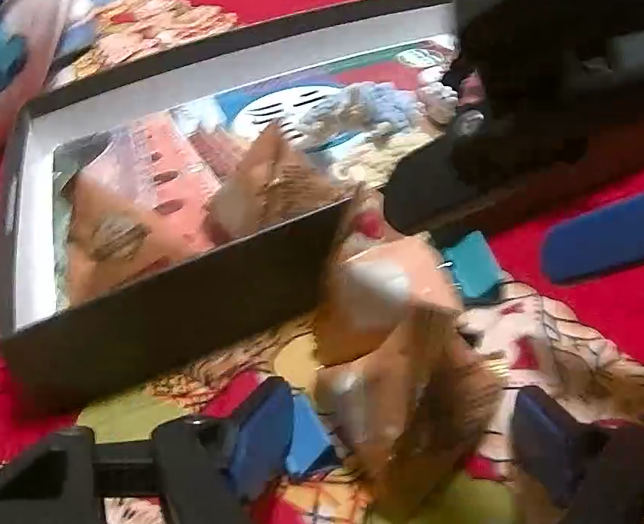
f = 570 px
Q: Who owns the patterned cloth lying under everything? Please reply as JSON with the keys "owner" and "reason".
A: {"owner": null, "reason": "The photo can't show who owns the cloth."}
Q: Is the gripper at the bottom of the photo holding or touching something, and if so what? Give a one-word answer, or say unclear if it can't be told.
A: Unclear
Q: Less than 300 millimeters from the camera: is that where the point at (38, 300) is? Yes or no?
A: Yes.
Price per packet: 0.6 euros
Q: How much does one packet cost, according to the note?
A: One packet costs 0.6 euros.
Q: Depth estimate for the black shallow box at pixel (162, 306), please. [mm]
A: 180 millimeters.
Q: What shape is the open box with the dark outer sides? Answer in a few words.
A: Rectangular and shallow
